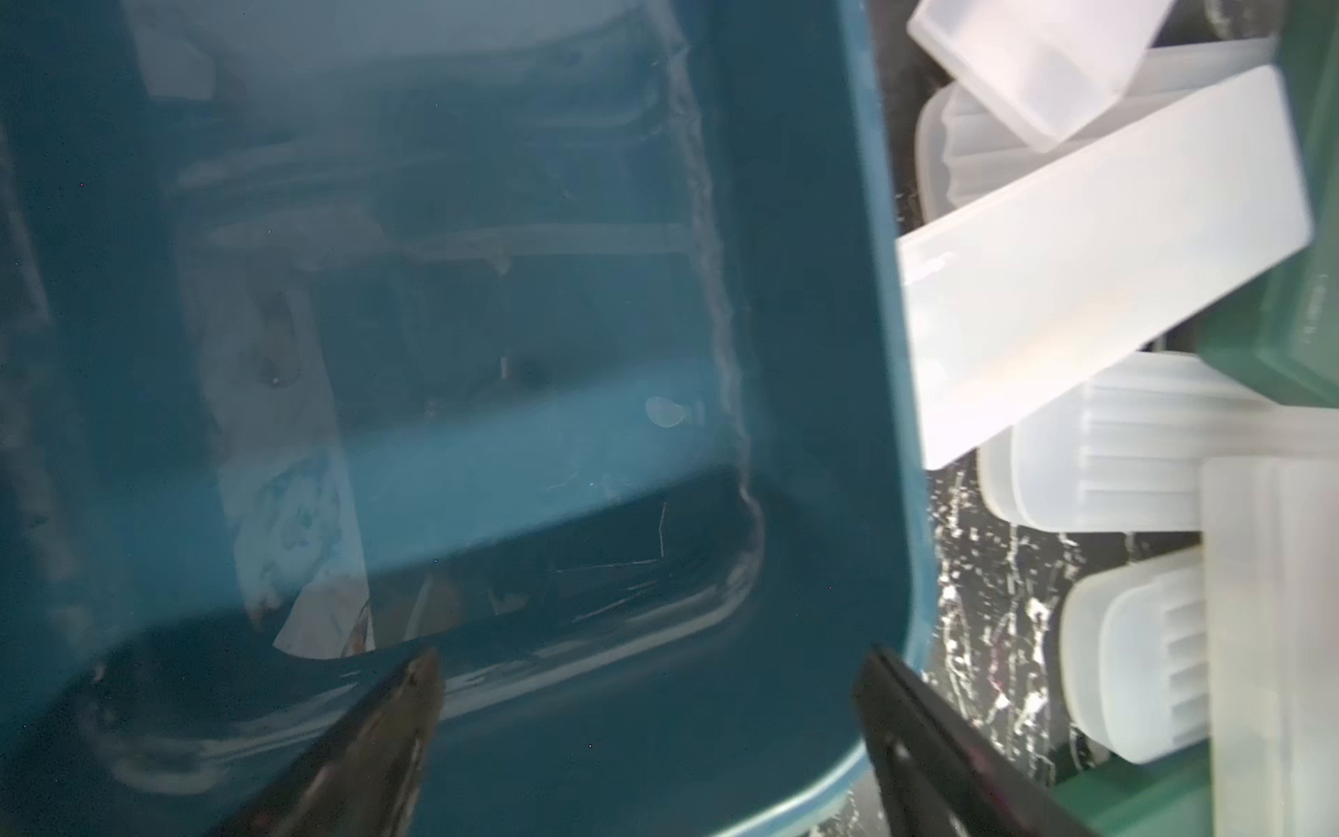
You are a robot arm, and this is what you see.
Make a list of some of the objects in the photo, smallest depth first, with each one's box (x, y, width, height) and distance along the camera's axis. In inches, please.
- white plastic container: [898, 67, 413, 401], 6.2 in
- white plastic container: [908, 0, 264, 151], 6.3 in
- blue plastic bin: [0, 0, 936, 837], 6.5 in
- white plastic container: [915, 38, 361, 183], 7.2 in
- white plastic container: [978, 352, 361, 180], 8.2 in
- white plastic container: [1059, 548, 150, 215], 8.2 in

